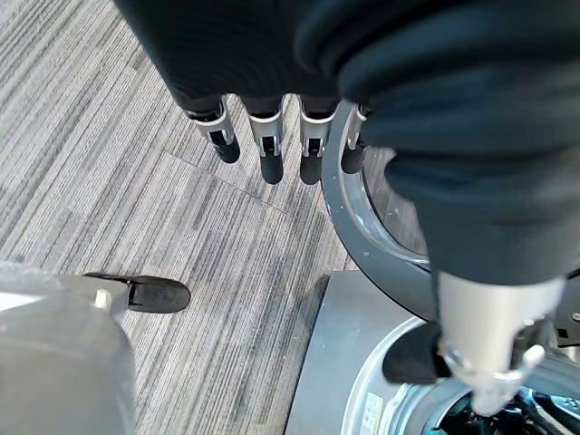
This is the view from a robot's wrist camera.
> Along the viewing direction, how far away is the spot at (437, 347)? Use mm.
About 101 mm.
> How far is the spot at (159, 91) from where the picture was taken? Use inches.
About 22.1 in.
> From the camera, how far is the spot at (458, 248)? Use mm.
About 67 mm.
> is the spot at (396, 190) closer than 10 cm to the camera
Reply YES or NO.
YES.
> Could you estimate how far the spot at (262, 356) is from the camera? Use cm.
About 60.9 cm.
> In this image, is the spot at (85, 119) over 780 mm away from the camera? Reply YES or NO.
NO.
